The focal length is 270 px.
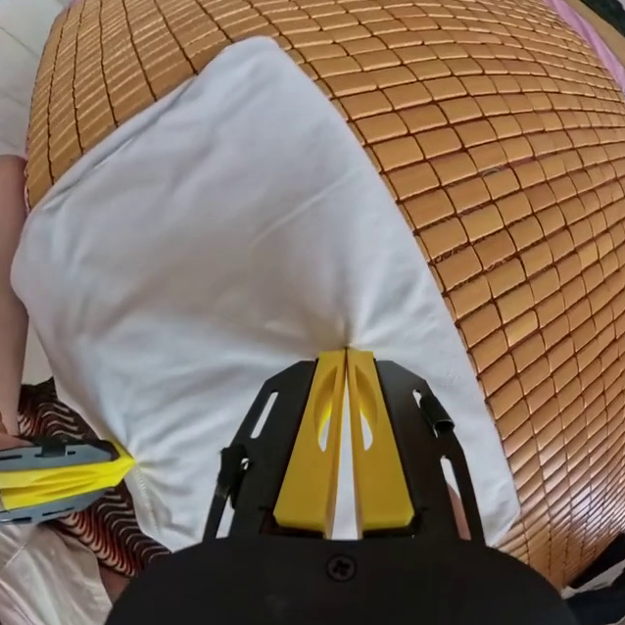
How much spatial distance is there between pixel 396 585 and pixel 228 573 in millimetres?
33

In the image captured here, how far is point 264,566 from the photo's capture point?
0.04 m

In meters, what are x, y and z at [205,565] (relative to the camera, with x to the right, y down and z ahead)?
(-0.024, 0.049, 0.038)

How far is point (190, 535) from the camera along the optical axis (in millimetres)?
170

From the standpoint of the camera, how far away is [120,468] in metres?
0.16

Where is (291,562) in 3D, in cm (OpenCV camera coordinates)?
(-0.6, 4.7, 3.9)

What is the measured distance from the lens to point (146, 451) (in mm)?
168

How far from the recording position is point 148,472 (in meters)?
0.17

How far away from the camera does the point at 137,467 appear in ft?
0.56

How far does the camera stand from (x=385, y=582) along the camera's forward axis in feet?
0.11

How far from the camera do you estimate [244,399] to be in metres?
0.16

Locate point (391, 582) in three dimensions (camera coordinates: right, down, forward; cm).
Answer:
(1.3, 4.9, 3.3)

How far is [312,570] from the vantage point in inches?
1.45
